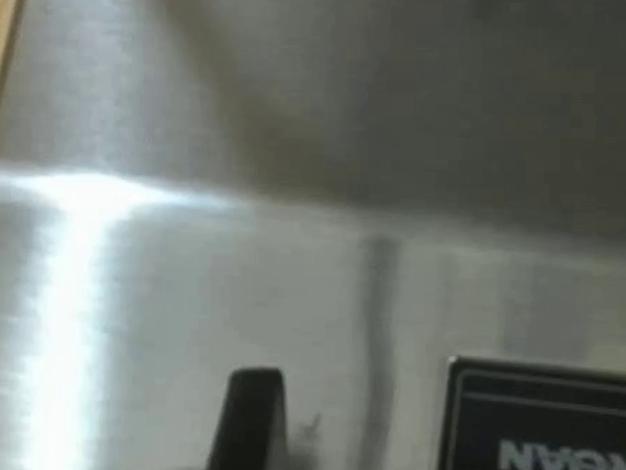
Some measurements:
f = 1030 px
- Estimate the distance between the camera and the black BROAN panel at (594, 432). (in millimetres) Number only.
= 169
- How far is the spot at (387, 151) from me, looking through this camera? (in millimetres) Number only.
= 187
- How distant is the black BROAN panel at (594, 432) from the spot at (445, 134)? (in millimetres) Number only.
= 58
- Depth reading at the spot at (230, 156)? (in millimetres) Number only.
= 194
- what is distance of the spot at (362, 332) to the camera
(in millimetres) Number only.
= 183
